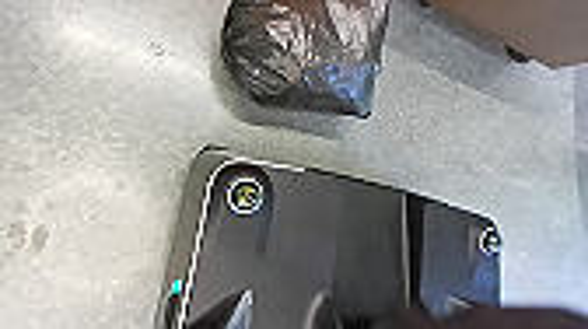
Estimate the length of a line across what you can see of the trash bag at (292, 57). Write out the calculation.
Real span ≈ 32.2 cm
Opposite edges: (225, 57), (379, 57)
Span in the image = 379 - 225 = 154 px
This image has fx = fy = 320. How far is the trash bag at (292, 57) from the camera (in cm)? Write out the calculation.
Depth = focal length * real span / span in the image = 320 * 32.2 / 154 = 66.9 cm
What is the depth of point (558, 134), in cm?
132.3
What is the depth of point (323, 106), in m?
0.711
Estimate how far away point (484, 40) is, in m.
1.140
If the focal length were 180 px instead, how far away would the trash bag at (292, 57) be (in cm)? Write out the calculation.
Depth = focal length * real span / span in the image = 180 * 32.2 / 154 = 37.6 cm
